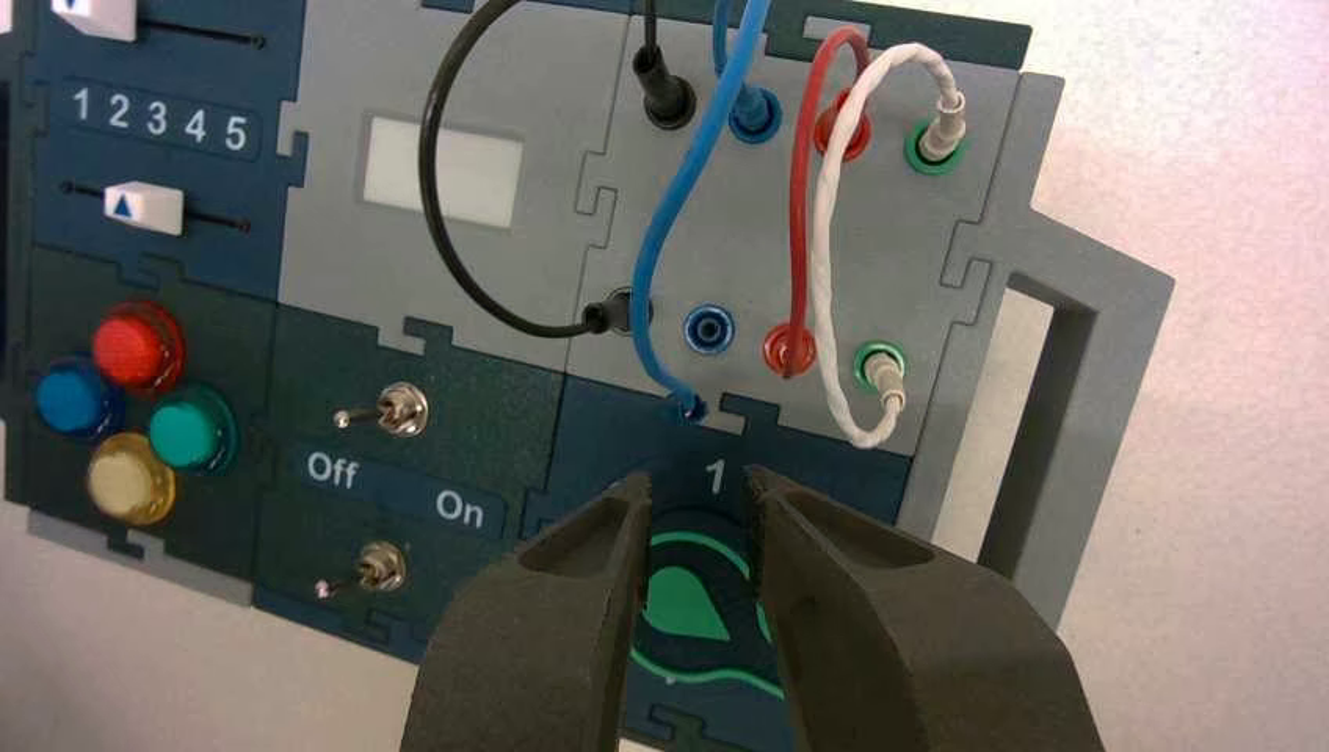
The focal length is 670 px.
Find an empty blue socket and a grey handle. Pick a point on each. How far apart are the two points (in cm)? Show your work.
Empty blue socket: at (709, 326), depth: about 18.2 cm
Grey handle: at (1080, 392), depth: about 16.6 cm
Difference in the image plane: about 9.4 cm
Depth difference = 18.2 - 16.6 = 1.6 cm
Straight-line distance = sqrt(difference in the image plane^2 + depth difference^2) = sqrt(9.4^2 + 1.6^2) = 9.5 cm
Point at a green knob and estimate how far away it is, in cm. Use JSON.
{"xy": [682, 603], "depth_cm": 17.4}
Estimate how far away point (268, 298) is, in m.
0.212
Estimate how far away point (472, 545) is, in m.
0.209
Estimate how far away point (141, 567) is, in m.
0.239
